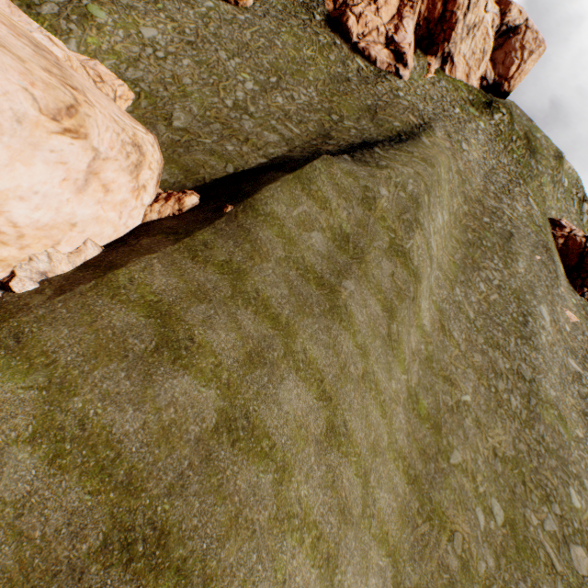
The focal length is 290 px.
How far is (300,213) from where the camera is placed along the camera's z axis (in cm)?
1488

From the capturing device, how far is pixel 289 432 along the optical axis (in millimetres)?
9828

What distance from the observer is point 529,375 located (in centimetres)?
2189

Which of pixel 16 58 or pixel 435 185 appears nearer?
pixel 16 58

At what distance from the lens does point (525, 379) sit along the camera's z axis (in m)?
21.5

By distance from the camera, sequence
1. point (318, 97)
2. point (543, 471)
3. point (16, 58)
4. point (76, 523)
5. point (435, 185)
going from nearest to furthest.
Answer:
point (76, 523)
point (16, 58)
point (543, 471)
point (435, 185)
point (318, 97)

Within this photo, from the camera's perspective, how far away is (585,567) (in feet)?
52.5

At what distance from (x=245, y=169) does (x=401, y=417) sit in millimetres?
18239

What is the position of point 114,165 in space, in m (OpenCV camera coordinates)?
(-7.02, -5.01, 11.48)

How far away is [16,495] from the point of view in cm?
670

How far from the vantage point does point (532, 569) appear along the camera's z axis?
48.7 ft

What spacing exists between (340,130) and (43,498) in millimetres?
30593

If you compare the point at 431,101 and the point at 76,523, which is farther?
the point at 431,101

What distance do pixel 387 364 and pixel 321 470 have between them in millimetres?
6450

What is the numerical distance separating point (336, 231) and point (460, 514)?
1545 cm

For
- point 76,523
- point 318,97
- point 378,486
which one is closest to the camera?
point 76,523

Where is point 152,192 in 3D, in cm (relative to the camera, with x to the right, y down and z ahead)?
(-675, -486, 1407)

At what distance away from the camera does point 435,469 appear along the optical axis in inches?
588

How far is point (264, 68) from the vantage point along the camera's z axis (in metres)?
29.3

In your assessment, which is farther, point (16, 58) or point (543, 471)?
point (543, 471)

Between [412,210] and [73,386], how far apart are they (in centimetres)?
1926

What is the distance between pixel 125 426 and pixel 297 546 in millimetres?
6081

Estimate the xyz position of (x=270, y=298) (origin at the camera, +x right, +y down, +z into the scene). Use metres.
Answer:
(-0.95, 0.17, 11.92)
